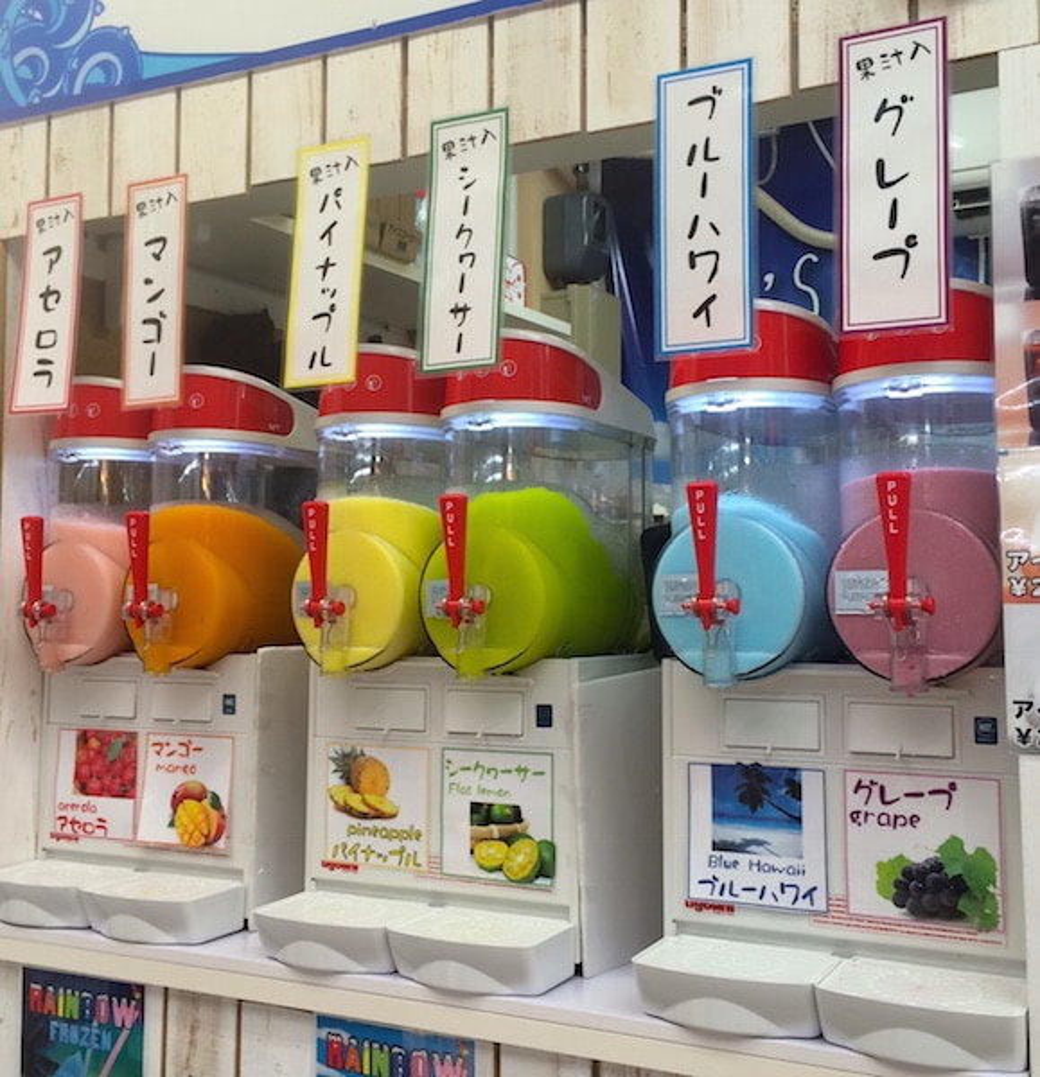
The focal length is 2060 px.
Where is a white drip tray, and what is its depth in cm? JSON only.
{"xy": [925, 1015], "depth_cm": 192.9}
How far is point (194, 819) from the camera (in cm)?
249.2
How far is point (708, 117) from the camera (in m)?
2.137
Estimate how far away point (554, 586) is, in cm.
225.8
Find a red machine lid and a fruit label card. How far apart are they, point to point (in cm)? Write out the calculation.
Red machine lid: at (769, 350), depth: about 217.8 cm
Fruit label card: at (924, 849), depth: about 206.5 cm
Offset in the image plane: about 53.1 cm
Depth offset = 217.8 - 206.5 = 11.3 cm
Total distance = sqrt(offset in the image plane^2 + depth offset^2) = sqrt(53.1^2 + 11.3^2) = 54.3 cm
